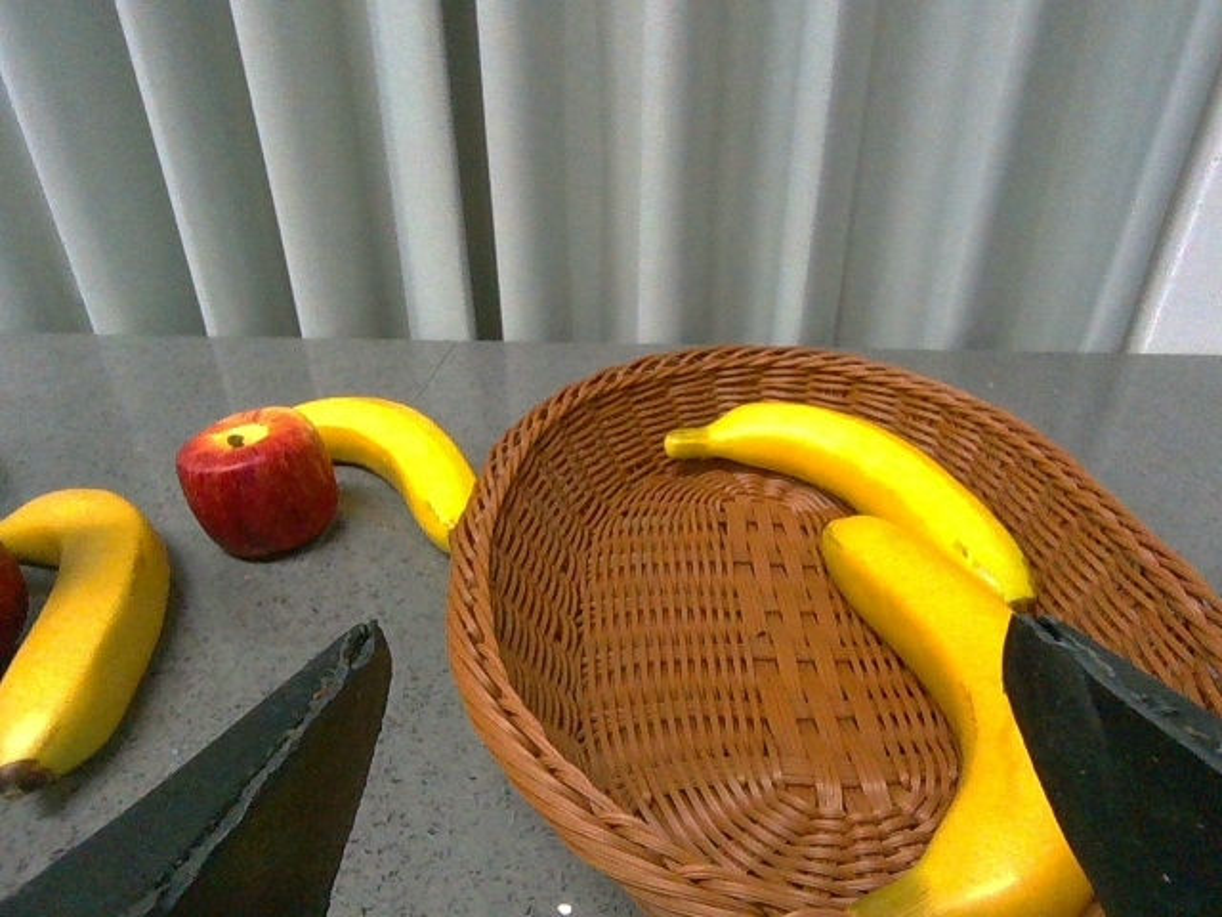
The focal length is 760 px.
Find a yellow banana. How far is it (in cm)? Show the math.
Position in the image: (379, 434)
Endpoints: (376, 473), (423, 415)
Size in pixels = sqrt((423 - 376)**2 + (473 - 415)**2) = 75 px
True size ~ 4.1 cm
Distance = focal length * true size / size in pixels = 760 * 4.1 / 75 = 41.5 cm
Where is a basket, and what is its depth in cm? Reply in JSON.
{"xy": [673, 682], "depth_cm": 29.0}
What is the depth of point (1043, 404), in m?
0.535
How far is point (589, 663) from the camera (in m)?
0.298
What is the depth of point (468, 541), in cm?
27.9
